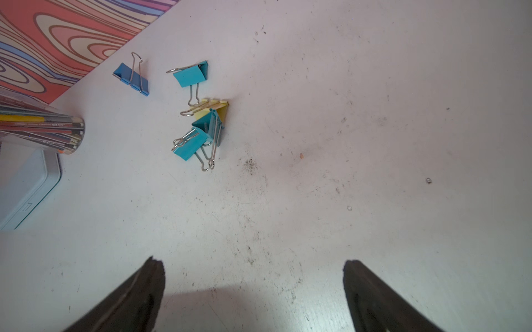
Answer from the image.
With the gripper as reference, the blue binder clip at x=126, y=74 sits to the left.
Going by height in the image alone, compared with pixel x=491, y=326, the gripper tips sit higher.
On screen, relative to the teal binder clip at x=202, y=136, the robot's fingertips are lower.
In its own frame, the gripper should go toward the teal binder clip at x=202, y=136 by 0.081 meters to the left and 0.004 meters up.
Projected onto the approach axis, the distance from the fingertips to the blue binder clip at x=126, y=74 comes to 0.294 meters.
